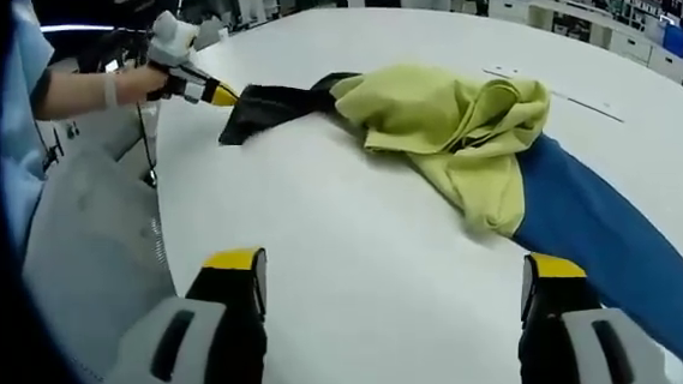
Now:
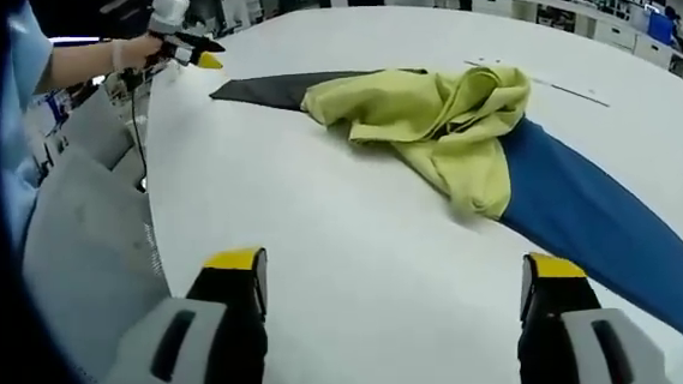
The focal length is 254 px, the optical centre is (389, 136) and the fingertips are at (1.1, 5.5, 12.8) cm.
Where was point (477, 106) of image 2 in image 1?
[494, 121]
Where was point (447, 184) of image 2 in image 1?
[461, 198]
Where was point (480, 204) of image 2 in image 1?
[494, 222]
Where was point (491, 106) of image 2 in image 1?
[509, 122]
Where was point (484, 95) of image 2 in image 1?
[502, 109]
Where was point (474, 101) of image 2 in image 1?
[492, 115]
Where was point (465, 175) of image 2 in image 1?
[480, 191]
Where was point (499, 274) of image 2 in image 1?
[509, 291]
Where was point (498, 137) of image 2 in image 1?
[515, 153]
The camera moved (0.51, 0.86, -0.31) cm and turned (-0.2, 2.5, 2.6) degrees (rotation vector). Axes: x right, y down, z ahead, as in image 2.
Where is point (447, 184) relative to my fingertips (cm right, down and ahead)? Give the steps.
Match in image 1: (461, 198)
Lens distortion: small
With the camera's turn undone = (461, 198) rotated by (0.2, -2.5, -2.6) degrees = (452, 193)
Disparity in y = 193 − 184 = 9 px, too small to triangulate
Depth ≈ 20.8 cm
Right of the camera ≈ 4.9 cm
Down from the camera ≈ 4.1 cm
From the fingertips = (right, down, depth) − fingertips = (4.9, 4.1, 20.8) − (1.1, 5.5, 12.8) = (3.8, -1.4, 8.0) cm
Between the fingers? no
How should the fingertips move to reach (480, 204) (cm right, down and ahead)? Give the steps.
Match in image 1: (494, 222)
Lens distortion: too large to triangulate
Depth ≈ 18.3 cm
Right of the camera ≈ 7.1 cm
Down from the camera ≈ 5.3 cm
From the fingertips = (right, down, depth) − fingertips = (7.1, 5.3, 18.3) − (1.1, 5.5, 12.8) = (6.0, -0.2, 5.5) cm
Between the fingers? no
